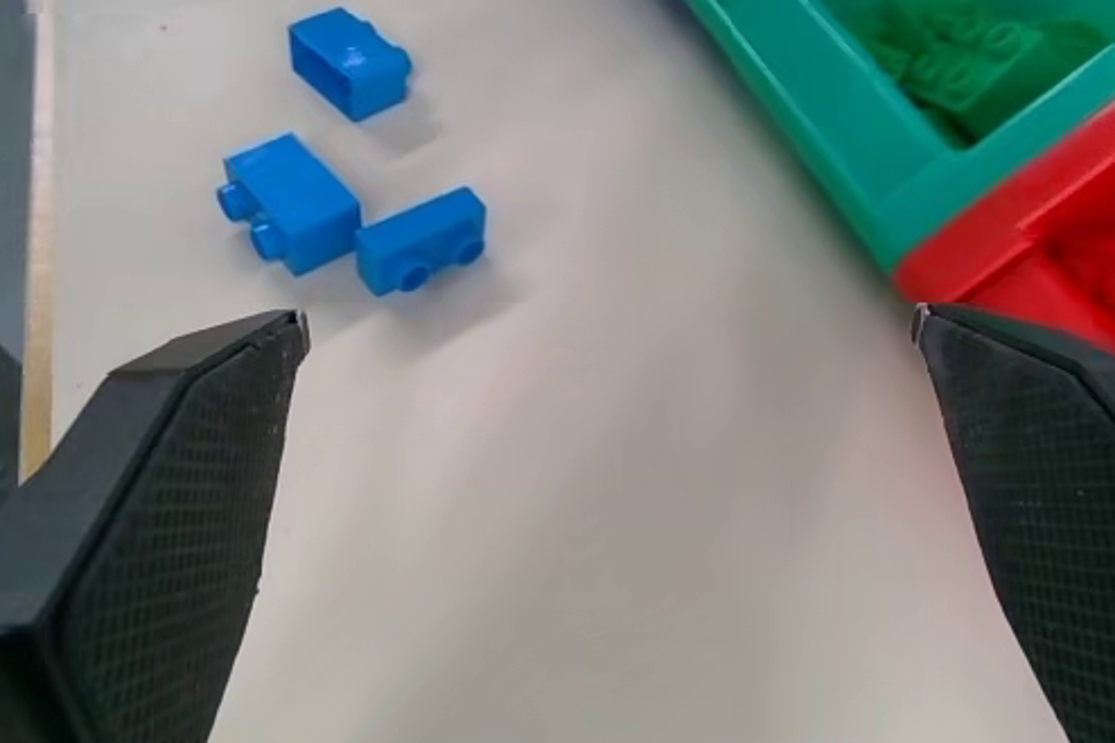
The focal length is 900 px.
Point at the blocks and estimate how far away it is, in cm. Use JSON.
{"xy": [350, 64], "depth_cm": 25.0}
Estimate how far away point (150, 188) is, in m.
0.235
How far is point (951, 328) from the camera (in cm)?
9.7
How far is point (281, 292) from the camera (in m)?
0.218
